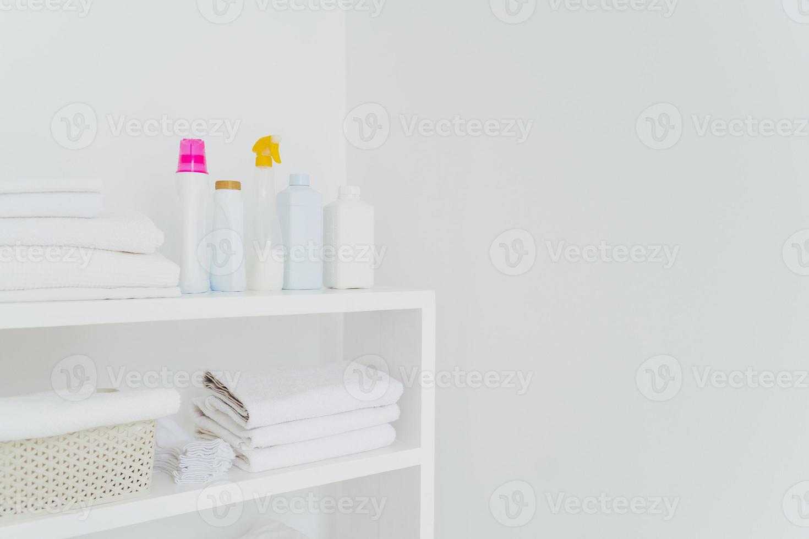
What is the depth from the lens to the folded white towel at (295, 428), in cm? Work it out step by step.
Opposite edges: (195, 407), (399, 416)
Physical size across the line of sight ≈ 31.6 cm
Size in the image = √((399 − 195)² + (416 − 407)²) = 204 px
Focal length ≈ 650 px
Distance = focal length × physical size / size in the image = 650 × 31.6 / 204 = 100.7 cm
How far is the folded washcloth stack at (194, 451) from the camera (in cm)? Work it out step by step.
Opposite edges: (154, 456), (235, 456)
Physical size across the line of sight ≈ 11.7 cm
Size in the image = 235 − 154 = 81 px
Distance = focal length × physical size / size in the image = 650 × 11.7 / 81 = 93.9 cm
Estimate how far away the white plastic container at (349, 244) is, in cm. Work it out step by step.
Opposite edges: (348, 185), (350, 289)
Physical size across the line of sight ≈ 17.6 cm
Size in the image = √((350 − 348)² + (289 − 185)²) = 104 px
Distance = focal length × physical size / size in the image = 650 × 17.6 / 104 = 110.0 cm
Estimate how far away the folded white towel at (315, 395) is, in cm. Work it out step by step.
Opposite edges: (215, 398), (403, 385)
Physical size across the line of sight ≈ 29.3 cm
Size in the image = √((403 − 215)² + (398 − 385)²) = 188 px
Distance = focal length × physical size / size in the image = 650 × 29.3 / 188 = 101.3 cm
